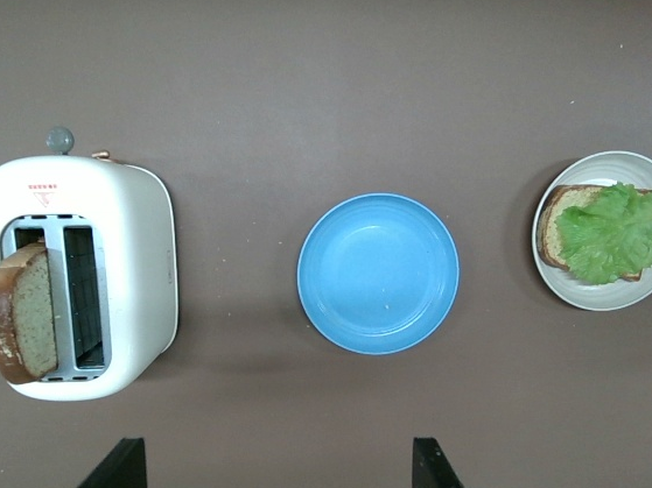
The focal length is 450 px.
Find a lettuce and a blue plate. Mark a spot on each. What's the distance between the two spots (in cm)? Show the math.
Lettuce: at (612, 235), depth ≈ 54.2 cm
Blue plate: at (379, 259), depth ≈ 56.4 cm
Offset in the image plane ≈ 28.1 cm
Depth offset = 56.4 − 54.2 = 2.2 cm
Distance = √(offset in the image plane² + depth offset²) = √(28.1² + 2.2²) = 28.2 cm
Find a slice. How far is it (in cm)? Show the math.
Position in the image: (19, 317)
Edge pixels: (13, 254), (25, 383)
Apparent size = √((25 − 13)² + (383 − 254)²) = 130 px
Actual size ≈ 10.5 cm
Depth = focal length × actual size / apparent size = 450 × 10.5 / 130 = 36.3 cm
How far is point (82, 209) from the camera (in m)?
0.387
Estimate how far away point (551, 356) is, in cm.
60.2
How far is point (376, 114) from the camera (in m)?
0.545
